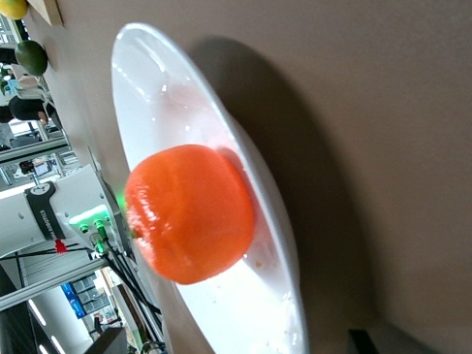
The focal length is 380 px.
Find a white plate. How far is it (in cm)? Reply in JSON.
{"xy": [246, 308], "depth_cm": 24.1}
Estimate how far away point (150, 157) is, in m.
0.189
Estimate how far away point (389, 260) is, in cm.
13.1
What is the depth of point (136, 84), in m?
0.225
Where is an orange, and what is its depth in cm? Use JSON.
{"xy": [190, 211], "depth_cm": 17.3}
